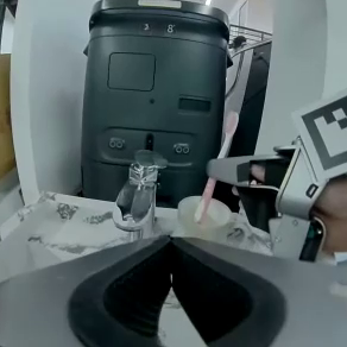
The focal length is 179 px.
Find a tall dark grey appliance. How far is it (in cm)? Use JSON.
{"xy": [154, 106], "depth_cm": 59.3}
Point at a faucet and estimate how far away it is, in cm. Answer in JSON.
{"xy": [138, 192], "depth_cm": 21.3}
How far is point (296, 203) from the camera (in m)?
0.122
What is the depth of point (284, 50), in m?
0.397
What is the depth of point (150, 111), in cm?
59.7
